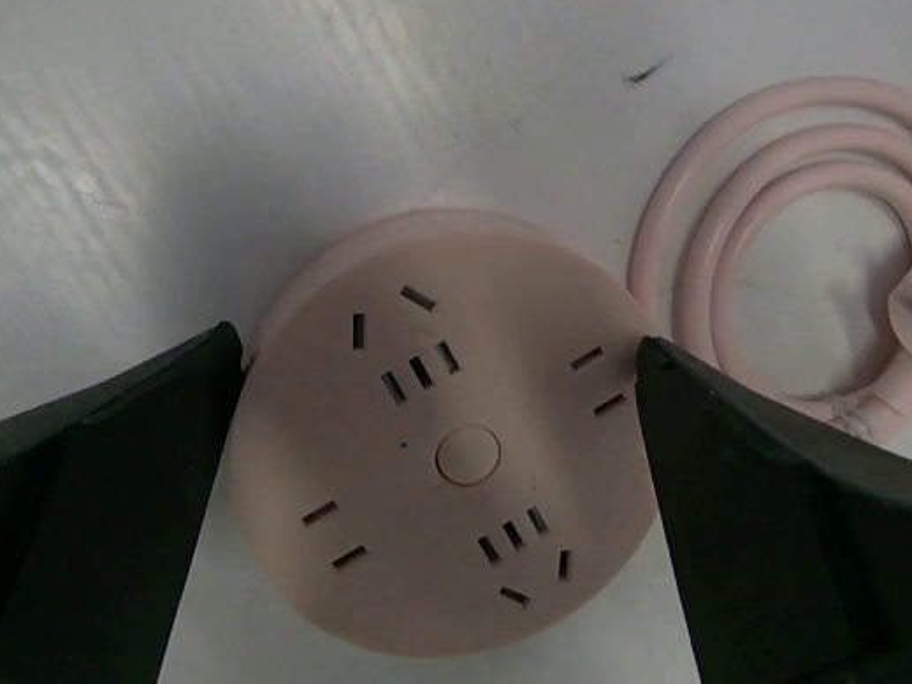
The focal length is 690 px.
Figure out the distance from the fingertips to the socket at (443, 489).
roughly 0.029 metres
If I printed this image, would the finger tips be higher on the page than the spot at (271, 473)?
yes
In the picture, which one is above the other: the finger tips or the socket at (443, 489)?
the finger tips
